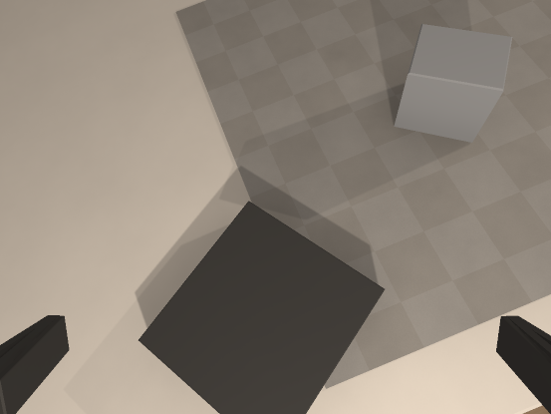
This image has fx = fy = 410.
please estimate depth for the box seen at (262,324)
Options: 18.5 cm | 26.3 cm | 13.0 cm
26.3 cm
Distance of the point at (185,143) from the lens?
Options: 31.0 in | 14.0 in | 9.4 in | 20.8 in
14.0 in
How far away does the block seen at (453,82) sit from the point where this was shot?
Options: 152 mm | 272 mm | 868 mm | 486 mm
272 mm
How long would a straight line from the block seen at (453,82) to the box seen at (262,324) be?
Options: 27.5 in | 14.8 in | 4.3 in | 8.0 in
8.0 in
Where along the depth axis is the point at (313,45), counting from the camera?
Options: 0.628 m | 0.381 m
0.381 m
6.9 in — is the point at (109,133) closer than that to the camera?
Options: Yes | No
No
